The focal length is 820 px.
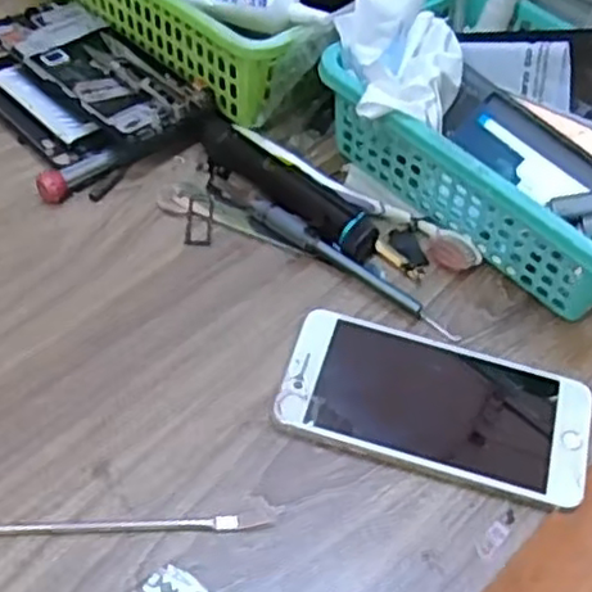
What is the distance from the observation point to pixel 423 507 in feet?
1.262

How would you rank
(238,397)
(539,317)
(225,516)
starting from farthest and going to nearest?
(539,317) > (238,397) > (225,516)

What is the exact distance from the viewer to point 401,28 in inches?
19.38

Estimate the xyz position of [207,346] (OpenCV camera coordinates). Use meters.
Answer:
(-0.047, 0.027, 0.436)

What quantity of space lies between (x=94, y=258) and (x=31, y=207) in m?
0.055

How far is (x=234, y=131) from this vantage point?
1.694 ft

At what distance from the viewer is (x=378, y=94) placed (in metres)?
0.458

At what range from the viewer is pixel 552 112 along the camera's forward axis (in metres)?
0.495

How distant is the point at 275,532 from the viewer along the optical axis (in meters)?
0.373

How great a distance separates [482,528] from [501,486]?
0.88 inches

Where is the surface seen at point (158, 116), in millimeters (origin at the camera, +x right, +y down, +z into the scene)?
(-84, -109, 506)

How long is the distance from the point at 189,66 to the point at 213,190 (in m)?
0.092

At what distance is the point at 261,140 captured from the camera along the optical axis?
1.701 ft

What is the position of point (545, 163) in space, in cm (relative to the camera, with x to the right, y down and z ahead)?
(14.3, -7.6, 47.6)

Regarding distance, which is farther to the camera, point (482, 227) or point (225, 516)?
point (482, 227)

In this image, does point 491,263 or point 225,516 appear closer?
point 225,516

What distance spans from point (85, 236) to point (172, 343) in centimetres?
9.2

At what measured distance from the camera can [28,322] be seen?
1.435 ft

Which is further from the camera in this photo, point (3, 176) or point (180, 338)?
point (3, 176)

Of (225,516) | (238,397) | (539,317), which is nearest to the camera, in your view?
(225,516)

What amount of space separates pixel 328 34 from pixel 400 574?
30.7 centimetres

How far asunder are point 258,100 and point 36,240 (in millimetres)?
157

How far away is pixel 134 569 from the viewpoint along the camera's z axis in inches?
13.98
